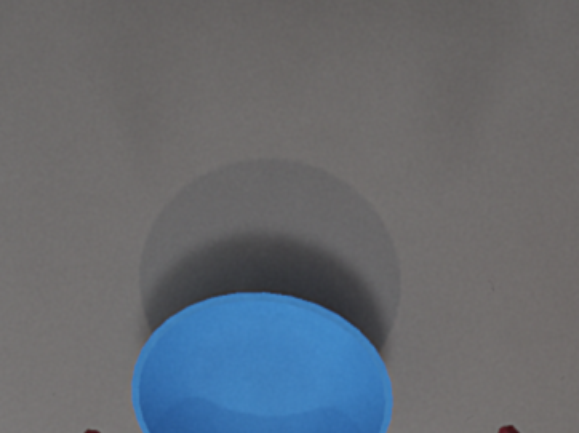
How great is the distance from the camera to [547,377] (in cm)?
17.4

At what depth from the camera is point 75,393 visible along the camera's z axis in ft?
0.578

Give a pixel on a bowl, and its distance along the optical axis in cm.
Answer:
(261,397), 17.0 cm

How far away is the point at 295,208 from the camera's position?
0.158 metres

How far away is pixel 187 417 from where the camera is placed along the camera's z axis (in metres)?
0.168

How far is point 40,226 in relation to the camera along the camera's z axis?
0.525ft

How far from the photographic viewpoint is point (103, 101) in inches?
5.92

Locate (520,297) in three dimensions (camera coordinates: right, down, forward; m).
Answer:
(0.102, 0.034, 0.165)

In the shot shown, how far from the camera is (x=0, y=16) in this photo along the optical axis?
5.59 inches

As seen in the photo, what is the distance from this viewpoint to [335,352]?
0.161 metres

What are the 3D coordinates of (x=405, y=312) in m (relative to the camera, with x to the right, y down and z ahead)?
(0.048, 0.039, 0.166)
